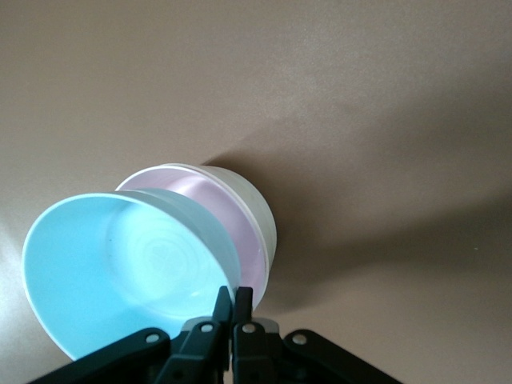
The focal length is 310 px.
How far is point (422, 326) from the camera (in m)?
0.20
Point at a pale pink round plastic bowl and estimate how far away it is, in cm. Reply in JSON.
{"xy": [234, 200], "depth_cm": 19.8}
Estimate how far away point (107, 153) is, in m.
0.28
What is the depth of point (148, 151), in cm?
26.2
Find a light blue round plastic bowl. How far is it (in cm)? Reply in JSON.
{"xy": [120, 263], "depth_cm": 19.4}
